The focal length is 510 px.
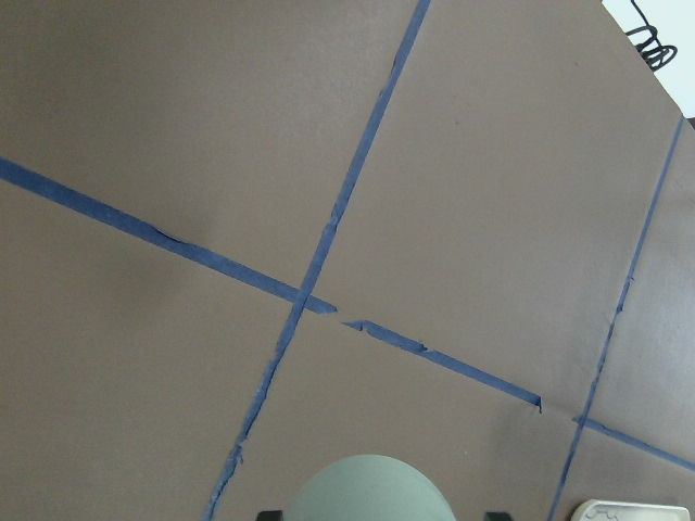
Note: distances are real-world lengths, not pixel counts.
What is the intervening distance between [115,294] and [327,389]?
0.537ft

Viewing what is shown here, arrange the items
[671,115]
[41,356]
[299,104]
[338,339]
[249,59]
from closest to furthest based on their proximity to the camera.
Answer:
1. [41,356]
2. [249,59]
3. [299,104]
4. [338,339]
5. [671,115]

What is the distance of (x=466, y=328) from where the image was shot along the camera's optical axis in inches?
17.68

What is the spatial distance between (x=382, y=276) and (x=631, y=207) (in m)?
0.361

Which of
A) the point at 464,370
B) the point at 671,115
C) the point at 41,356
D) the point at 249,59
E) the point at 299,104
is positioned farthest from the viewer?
the point at 671,115

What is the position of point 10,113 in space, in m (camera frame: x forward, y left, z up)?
(0.255, 0.171, 0.076)

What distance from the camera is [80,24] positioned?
10.56 inches

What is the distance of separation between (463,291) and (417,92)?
17.2cm

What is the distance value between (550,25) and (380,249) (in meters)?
0.283

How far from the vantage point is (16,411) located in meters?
0.267

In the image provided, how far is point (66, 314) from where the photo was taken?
276mm

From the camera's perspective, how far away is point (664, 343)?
65.6cm

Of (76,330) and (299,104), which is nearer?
(76,330)

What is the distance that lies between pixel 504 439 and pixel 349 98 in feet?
1.156

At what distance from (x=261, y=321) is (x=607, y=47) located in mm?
464

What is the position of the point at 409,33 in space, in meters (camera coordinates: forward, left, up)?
(0.386, -0.047, 0.176)

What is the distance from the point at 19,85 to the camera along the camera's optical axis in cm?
25.6

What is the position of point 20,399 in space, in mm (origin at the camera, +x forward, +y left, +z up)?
(268, 175, -73)

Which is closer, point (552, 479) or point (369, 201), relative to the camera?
point (369, 201)

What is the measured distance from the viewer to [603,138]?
538 millimetres

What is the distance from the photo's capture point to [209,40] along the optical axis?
1.002ft

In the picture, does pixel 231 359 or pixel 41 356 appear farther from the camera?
pixel 231 359

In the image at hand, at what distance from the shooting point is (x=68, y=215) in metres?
0.273
